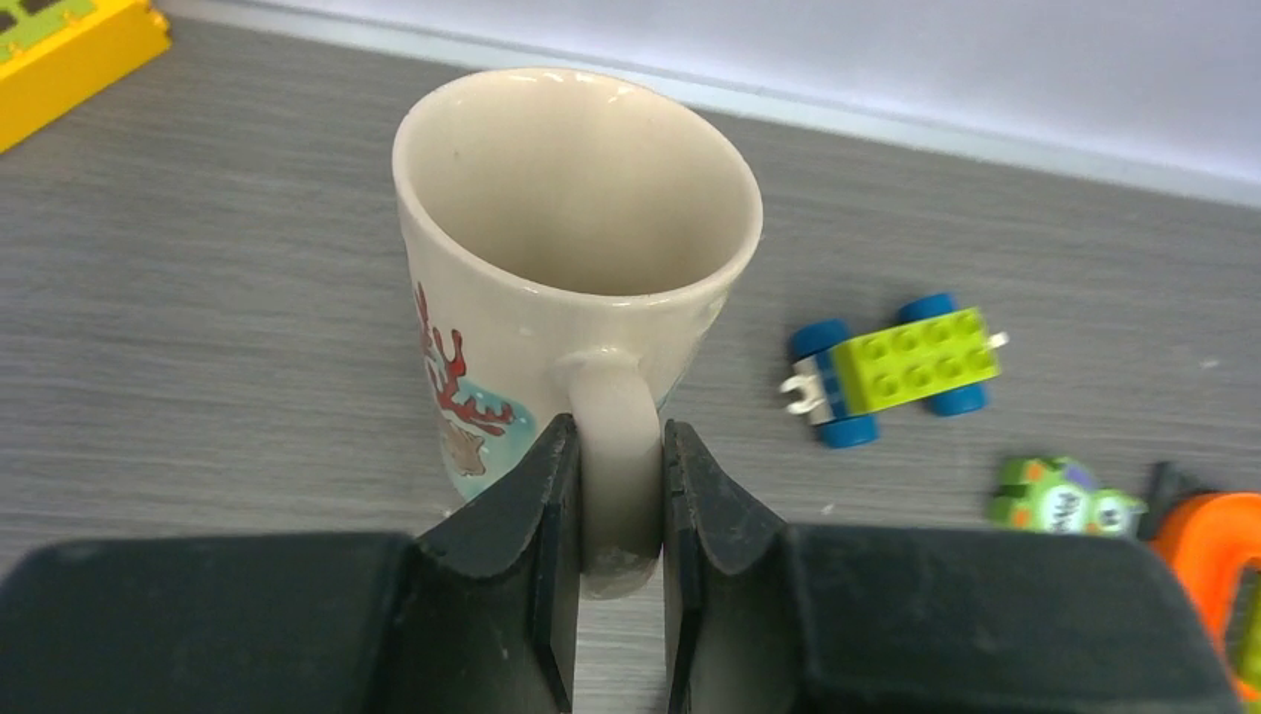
After rotating the picture half a turn, is the small yellow block seen at 921,357 on the right or left of the mug seen at 580,197?
a. left
b. right
=> a
Coming at the mug seen at 580,197 from the side opposite the small yellow block seen at 921,357: is that the right or left in the camera image?
a. right
b. left
=> b
